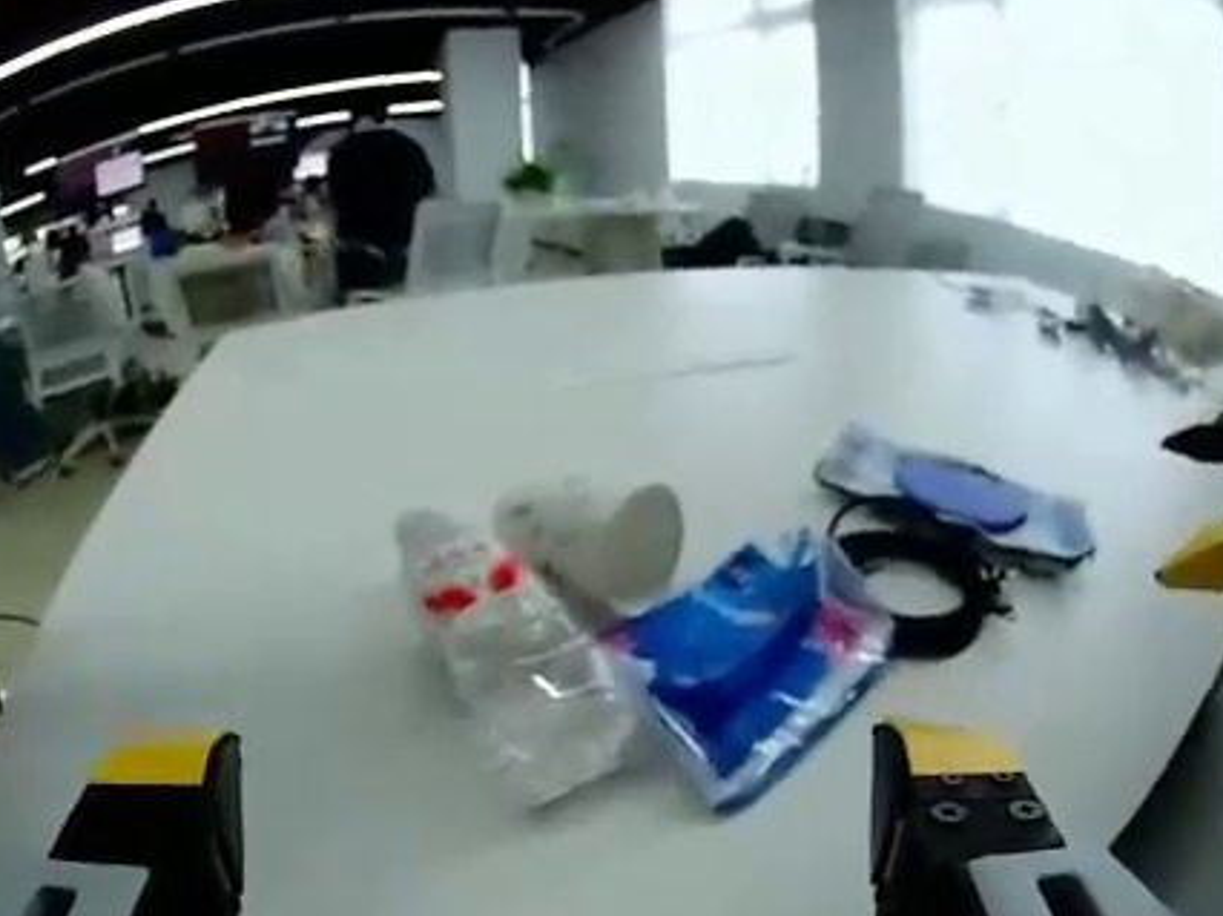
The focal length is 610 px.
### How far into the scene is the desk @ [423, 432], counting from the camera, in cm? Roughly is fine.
54 centimeters

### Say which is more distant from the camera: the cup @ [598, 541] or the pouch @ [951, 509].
the pouch

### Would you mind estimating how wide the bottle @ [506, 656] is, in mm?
55 millimeters

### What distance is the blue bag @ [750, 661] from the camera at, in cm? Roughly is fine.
24 centimeters

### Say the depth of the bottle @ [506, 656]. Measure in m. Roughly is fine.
0.23 meters

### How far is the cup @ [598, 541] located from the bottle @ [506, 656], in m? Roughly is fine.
0.07 meters

